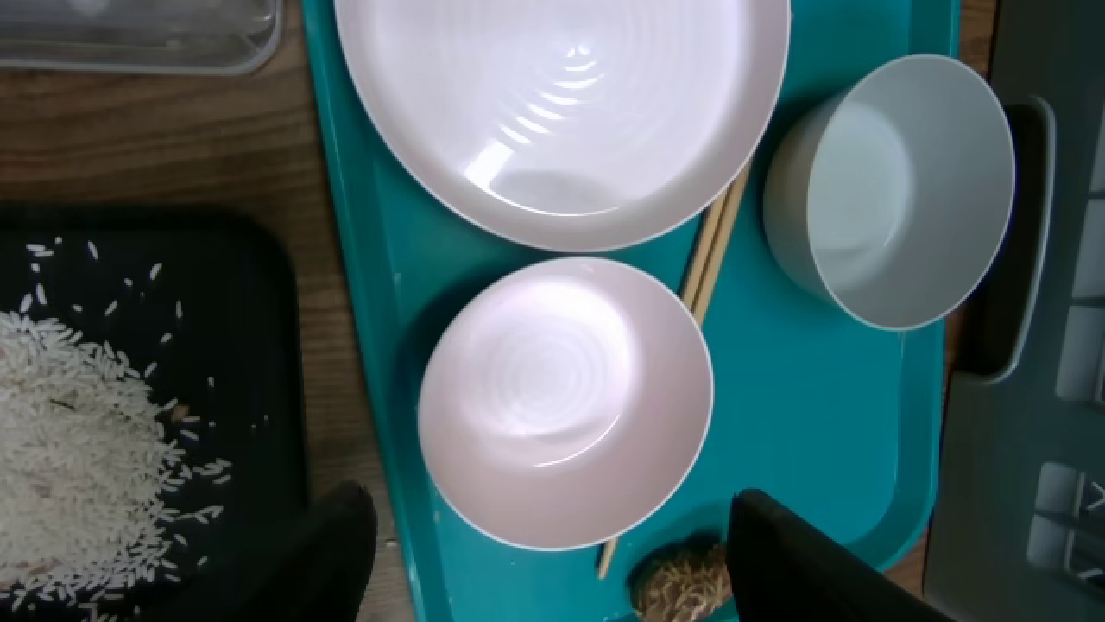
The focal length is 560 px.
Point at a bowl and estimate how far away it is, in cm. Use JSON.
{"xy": [565, 399], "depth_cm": 25.9}
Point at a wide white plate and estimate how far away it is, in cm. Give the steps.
Pixel: (570, 113)
Endpoints: (375, 126), (765, 126)
Span in pixels = 765 − 375 = 390 px
True span ≈ 16.5 cm
Distance = focal length × true span ÷ span in pixels = 560 × 16.5 ÷ 390 = 23.7 cm
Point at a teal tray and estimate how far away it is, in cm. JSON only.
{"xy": [826, 413], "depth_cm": 31.4}
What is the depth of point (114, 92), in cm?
19.9
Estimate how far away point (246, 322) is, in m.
0.223
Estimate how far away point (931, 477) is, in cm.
32.7
